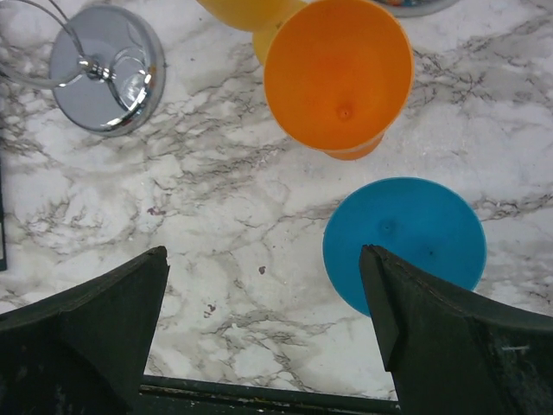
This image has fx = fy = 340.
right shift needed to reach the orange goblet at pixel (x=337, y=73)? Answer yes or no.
yes
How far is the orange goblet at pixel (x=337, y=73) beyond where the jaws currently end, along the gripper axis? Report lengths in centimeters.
13.9 cm
